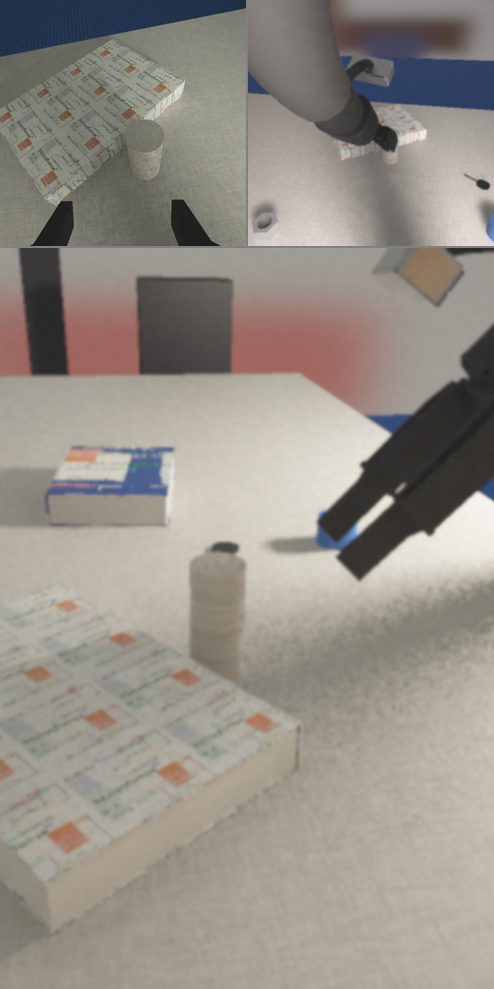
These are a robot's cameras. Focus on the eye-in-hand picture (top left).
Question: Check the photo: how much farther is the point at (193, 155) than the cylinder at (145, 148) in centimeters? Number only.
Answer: 7.5

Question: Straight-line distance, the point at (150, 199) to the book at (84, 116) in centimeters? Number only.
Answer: 13.7

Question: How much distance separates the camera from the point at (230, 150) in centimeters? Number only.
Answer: 25.7

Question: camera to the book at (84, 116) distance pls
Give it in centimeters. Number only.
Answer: 27.1

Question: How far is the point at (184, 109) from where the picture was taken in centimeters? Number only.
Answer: 30.1

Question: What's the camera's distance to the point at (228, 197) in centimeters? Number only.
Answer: 22.5

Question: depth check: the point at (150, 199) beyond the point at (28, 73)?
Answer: nope

